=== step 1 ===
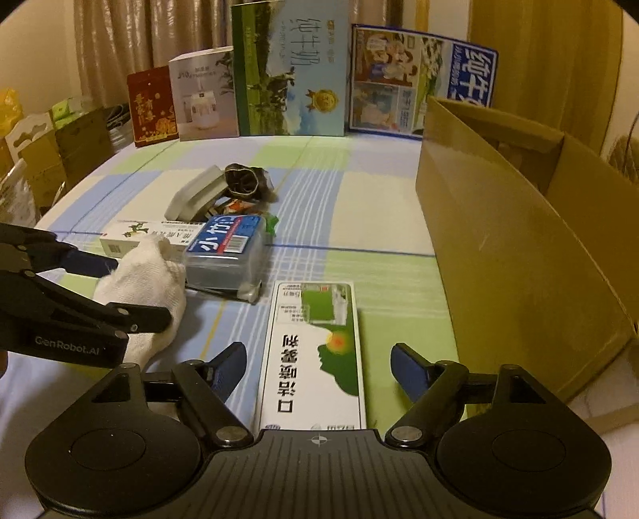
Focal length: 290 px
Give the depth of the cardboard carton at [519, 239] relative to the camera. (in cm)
11.9

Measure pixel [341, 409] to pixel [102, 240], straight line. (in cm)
29.8

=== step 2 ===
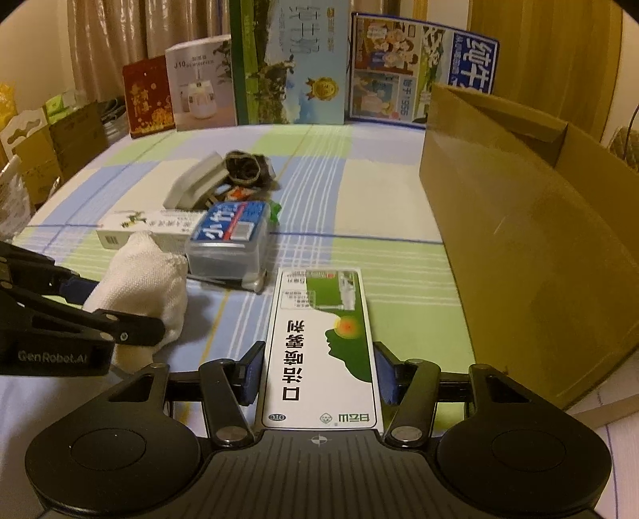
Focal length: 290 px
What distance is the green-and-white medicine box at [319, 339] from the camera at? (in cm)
13.2

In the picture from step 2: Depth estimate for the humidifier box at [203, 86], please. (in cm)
44.3

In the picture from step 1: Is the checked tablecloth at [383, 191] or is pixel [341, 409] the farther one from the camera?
checked tablecloth at [383, 191]

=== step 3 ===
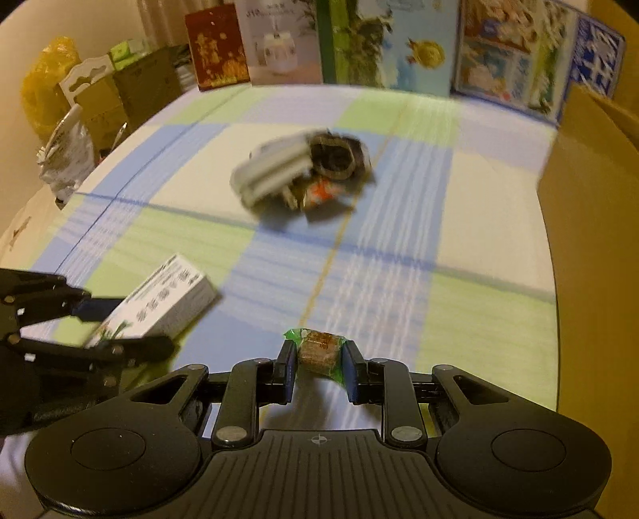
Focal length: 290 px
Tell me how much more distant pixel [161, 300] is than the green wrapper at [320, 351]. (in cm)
3.9

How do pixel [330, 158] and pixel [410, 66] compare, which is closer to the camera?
pixel [330, 158]

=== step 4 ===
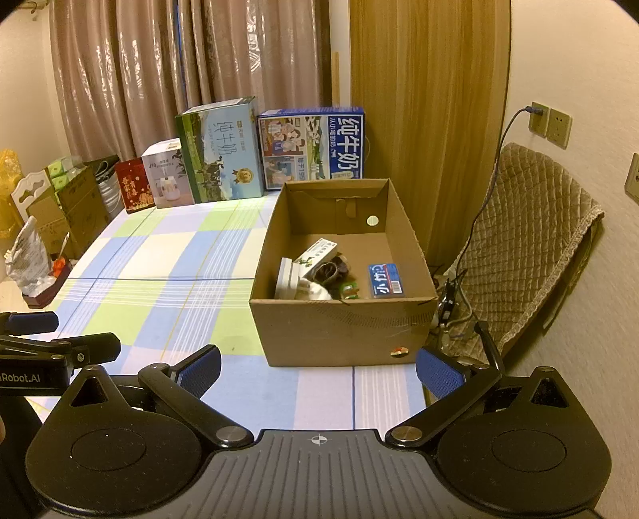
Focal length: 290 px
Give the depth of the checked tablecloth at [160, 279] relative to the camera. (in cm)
56.8

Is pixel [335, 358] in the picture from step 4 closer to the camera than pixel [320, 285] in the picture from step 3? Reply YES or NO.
NO

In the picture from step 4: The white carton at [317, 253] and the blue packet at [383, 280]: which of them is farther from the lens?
white carton

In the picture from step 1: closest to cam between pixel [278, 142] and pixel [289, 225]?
pixel [289, 225]

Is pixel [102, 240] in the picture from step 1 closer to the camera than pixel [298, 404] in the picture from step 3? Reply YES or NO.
NO

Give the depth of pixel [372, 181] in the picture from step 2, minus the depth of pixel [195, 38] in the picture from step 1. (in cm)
-66.4

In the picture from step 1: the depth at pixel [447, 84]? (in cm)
43.5

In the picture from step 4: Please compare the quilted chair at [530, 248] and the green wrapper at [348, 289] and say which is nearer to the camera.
green wrapper

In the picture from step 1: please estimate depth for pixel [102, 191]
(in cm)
39.0

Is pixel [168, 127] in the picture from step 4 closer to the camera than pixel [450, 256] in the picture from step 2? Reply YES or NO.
NO

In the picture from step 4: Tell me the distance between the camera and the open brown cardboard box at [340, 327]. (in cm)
34.4

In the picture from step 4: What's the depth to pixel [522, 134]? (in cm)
65.7

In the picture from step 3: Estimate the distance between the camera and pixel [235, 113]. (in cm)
38.5

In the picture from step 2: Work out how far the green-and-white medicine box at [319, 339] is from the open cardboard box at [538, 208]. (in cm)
12.1

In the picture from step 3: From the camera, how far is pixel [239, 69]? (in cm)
43.6

